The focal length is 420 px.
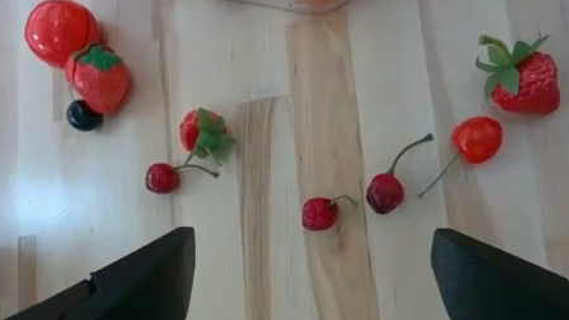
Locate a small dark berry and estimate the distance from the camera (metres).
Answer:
[85, 115], 0.319 metres

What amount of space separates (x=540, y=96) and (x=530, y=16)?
57 mm

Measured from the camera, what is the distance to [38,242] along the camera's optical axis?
34.6 cm

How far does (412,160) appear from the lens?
247 millimetres

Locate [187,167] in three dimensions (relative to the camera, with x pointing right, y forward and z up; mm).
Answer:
(-70, 295, -5)

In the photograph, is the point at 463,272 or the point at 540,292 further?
the point at 463,272

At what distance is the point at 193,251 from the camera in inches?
4.11

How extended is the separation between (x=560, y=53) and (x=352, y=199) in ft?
0.454

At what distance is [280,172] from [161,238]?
182 millimetres

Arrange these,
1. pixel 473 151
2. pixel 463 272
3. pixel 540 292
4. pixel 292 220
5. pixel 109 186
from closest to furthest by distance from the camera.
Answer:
pixel 540 292
pixel 463 272
pixel 473 151
pixel 292 220
pixel 109 186

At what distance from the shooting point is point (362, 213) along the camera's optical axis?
253mm

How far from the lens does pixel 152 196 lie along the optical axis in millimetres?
310

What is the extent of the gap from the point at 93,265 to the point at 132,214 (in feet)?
0.180

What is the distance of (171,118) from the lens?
31.1 centimetres

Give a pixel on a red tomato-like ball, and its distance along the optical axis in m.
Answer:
(59, 31), 0.313 m

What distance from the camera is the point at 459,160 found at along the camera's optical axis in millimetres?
237

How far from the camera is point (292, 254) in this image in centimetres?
26.6

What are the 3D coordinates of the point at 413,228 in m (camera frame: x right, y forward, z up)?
(0.075, 0.242, -0.040)

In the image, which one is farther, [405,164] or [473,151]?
[405,164]
